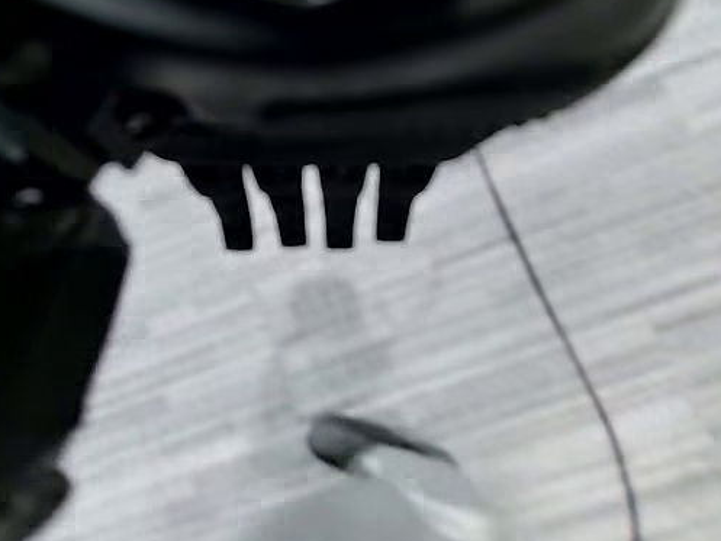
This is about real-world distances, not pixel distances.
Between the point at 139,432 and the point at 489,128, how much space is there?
0.724 m

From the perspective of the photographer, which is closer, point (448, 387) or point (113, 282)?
point (113, 282)

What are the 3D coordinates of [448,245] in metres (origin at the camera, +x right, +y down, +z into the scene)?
(0.128, -0.036, 0.646)

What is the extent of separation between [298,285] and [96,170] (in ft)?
1.904

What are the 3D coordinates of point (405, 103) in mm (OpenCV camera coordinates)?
(6, -24, 63)

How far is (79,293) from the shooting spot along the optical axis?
0.112 m

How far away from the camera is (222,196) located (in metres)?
0.120

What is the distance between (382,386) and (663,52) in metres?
0.632

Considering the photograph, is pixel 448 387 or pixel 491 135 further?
pixel 448 387

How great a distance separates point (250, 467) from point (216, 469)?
0.168ft

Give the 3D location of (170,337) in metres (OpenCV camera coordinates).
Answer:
(-0.293, 0.103, 0.655)

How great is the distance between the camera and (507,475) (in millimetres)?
595

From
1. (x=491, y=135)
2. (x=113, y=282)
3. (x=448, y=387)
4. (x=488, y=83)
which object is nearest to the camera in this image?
(x=488, y=83)

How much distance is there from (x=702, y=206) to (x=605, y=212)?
0.123m

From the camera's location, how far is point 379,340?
2.077 feet

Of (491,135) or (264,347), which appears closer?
(491,135)

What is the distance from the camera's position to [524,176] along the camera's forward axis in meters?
0.649

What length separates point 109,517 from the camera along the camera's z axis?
641mm

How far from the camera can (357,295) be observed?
640 mm

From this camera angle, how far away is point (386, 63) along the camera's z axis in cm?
5.6

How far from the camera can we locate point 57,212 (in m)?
0.100

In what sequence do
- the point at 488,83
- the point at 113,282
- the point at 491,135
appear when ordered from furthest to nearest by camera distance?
1. the point at 113,282
2. the point at 491,135
3. the point at 488,83

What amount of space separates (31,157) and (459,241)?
0.601 meters
